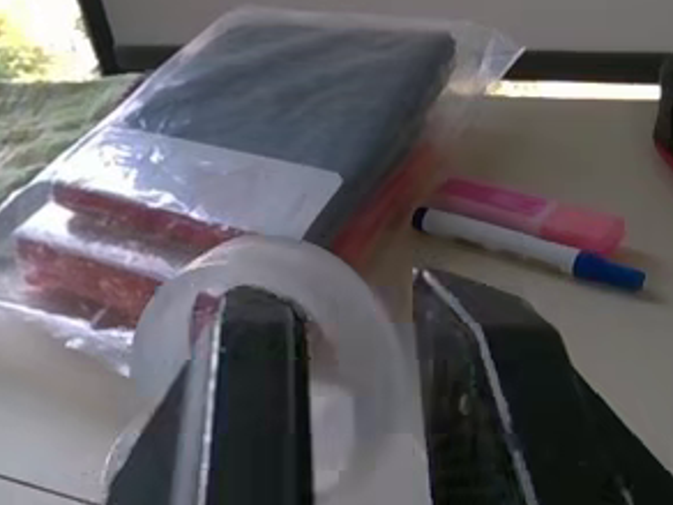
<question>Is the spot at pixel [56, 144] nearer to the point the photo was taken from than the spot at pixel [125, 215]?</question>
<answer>No</answer>
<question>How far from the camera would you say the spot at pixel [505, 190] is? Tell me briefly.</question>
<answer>Approximately 47.7 cm.</answer>
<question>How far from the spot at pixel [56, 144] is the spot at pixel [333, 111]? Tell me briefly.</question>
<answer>22.8 cm or so.</answer>
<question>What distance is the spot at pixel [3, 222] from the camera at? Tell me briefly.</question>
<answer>46.5 cm or so.</answer>
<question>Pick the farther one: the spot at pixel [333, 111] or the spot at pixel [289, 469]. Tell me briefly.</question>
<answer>The spot at pixel [333, 111].</answer>
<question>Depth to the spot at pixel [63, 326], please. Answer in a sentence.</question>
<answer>The depth is 42.7 cm.</answer>
